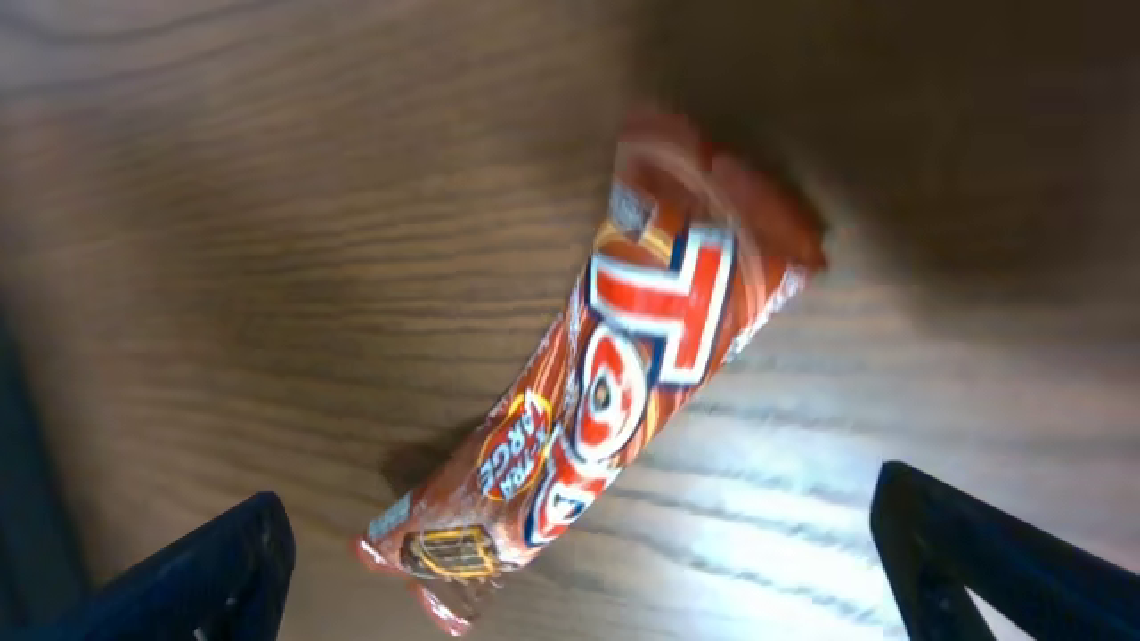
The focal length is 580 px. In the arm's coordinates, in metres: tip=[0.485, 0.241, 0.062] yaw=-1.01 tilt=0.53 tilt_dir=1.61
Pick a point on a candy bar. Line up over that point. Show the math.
Candy bar: at (606, 410)
Spot straight below the gripper: (645, 448)
Gap right in the image ~ -0.009 m
Gap up in the image ~ 0.009 m
Image right, in the arm's axes = (cos(yaw), sin(yaw)) = (cos(-1.01), sin(-1.01)) = (0.532, -0.847)
Image up, in the arm's axes = (-sin(yaw), cos(yaw)) = (0.847, 0.532)
Move = gap right * image right + gap up * image up = -0.009 * (0.532, -0.847) + 0.009 * (0.847, 0.532) = (0.003, 0.012) m
New position = tip + move = (0.485, 0.241) + (0.003, 0.012) = (0.488, 0.253) m
Distance to move = sqrt(0.003**2 + 0.012**2) = 0.012 m
Lined up before the move (within 0.02 m)? 0.012 < 0.02, so yes
